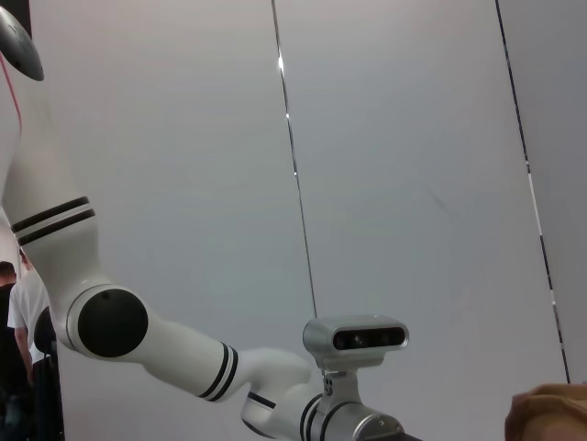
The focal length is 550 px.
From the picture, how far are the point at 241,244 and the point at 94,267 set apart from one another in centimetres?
34.8

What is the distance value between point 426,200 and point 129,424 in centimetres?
57.7

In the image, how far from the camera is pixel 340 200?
901 millimetres

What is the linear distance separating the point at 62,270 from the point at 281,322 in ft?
1.35

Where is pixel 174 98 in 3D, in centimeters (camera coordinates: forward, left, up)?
(86.4, 19.4, 19.1)

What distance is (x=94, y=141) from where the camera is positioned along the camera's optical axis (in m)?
0.83

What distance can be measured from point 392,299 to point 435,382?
15.0 centimetres

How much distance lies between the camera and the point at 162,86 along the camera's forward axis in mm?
862

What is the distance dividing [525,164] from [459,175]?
0.403 ft

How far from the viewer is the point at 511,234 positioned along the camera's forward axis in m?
0.95

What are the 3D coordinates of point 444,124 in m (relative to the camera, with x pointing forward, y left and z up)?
(0.953, -0.247, 0.166)

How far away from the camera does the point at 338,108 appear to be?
0.92 m

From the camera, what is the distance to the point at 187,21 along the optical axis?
34.68 inches

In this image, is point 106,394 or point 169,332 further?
point 106,394

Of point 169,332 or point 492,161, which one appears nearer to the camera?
point 169,332

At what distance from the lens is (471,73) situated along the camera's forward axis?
0.97 metres

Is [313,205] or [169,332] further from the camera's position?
[313,205]

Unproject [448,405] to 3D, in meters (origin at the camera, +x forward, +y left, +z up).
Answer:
(0.900, -0.240, -0.295)

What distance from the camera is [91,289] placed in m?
0.51

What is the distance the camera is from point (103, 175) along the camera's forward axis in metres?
0.83

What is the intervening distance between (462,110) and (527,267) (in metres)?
0.29
